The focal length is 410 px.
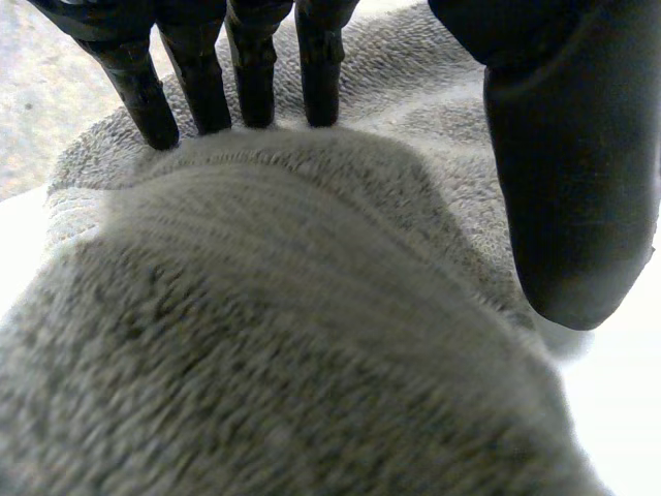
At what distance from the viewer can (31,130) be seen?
54.8 centimetres

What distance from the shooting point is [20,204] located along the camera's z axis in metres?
0.536

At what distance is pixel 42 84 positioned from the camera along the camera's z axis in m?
0.537

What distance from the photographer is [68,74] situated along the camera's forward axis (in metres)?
0.546

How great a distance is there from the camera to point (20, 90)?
1.734 ft

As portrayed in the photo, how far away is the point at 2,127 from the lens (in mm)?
533

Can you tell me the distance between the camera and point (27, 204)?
1.747 feet
